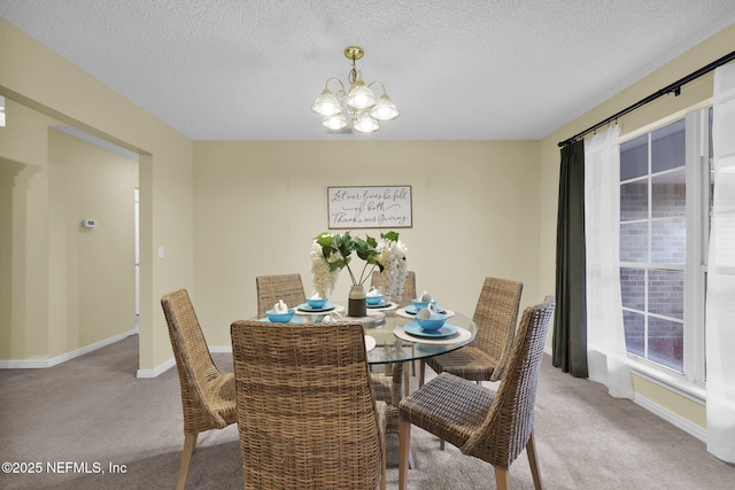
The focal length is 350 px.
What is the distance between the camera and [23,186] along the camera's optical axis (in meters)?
3.47

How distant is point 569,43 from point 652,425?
2.49 m

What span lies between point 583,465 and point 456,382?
0.89 metres

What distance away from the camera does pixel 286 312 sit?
70.8 inches

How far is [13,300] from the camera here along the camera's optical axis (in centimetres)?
346

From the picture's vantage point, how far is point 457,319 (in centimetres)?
216

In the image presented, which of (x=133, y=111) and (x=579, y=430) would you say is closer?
(x=579, y=430)

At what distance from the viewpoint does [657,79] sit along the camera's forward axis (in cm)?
245

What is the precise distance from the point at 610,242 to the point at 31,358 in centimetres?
539

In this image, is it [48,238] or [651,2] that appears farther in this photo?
[48,238]

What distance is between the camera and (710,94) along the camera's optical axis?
6.87 ft

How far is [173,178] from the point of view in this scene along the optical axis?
360cm

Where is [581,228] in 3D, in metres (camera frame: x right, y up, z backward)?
(1.89, 0.14, -3.12)

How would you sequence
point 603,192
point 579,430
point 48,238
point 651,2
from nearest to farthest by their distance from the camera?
point 651,2, point 579,430, point 603,192, point 48,238

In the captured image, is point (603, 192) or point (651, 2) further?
point (603, 192)

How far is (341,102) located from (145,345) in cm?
280

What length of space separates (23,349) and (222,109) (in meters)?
3.07

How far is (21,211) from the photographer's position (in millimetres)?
3477

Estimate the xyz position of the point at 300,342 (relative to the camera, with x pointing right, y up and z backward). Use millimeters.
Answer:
(-193, -281, -1020)

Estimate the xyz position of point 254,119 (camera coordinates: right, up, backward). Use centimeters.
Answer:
(-106, 118, -333)

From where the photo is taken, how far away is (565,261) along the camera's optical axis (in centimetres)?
329

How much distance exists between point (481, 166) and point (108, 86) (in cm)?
354

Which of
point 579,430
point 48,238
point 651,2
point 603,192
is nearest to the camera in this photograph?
point 651,2
